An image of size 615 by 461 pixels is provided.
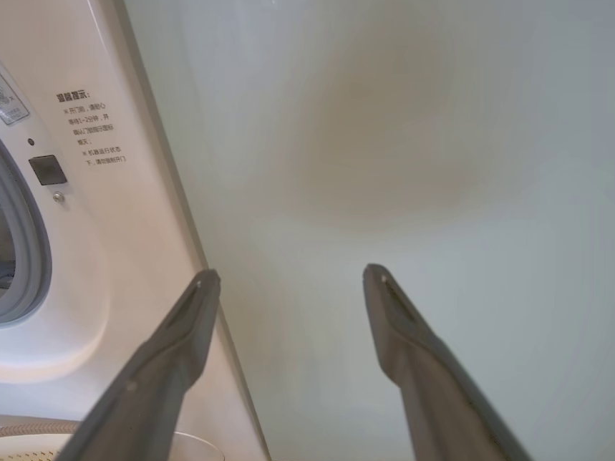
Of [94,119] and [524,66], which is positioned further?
[94,119]

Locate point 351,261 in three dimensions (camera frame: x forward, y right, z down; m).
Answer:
(0.260, 0.032, 0.023)

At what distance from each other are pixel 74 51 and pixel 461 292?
0.298 m

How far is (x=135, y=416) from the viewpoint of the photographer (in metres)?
0.062

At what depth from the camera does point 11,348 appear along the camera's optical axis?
1.307 feet

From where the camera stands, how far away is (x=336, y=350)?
0.312m

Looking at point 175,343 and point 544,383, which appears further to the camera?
point 544,383

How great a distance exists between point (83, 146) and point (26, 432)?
0.457 metres

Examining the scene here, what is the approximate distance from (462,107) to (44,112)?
9.99 inches

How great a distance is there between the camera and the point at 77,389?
1.292 ft

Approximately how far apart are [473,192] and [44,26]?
26.9 centimetres

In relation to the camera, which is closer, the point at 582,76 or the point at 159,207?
the point at 582,76

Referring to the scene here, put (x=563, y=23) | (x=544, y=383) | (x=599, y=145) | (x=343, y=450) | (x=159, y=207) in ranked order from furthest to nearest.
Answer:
1. (x=343, y=450)
2. (x=544, y=383)
3. (x=159, y=207)
4. (x=599, y=145)
5. (x=563, y=23)

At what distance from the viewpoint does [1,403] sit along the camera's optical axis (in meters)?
0.443

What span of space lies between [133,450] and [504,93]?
224 millimetres

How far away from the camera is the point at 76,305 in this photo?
0.338 metres

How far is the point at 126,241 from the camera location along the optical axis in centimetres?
26.9

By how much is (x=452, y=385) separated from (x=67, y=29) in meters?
0.251

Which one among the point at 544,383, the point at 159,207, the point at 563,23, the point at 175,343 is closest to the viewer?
the point at 175,343

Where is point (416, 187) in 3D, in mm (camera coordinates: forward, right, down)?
(227, 68, -26)

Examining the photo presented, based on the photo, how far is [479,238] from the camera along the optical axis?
242 millimetres

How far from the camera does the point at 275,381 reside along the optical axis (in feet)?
1.132

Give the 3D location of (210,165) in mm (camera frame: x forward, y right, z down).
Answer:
(231, -63, -42)
